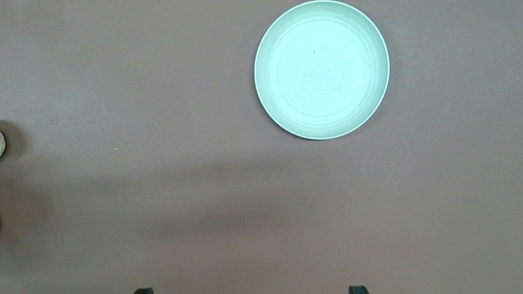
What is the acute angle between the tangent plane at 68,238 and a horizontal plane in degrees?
0
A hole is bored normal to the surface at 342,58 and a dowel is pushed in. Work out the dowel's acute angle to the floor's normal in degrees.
1
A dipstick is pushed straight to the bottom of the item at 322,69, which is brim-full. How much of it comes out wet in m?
0.013
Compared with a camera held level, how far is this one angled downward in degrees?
82
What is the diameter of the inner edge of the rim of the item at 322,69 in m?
0.209
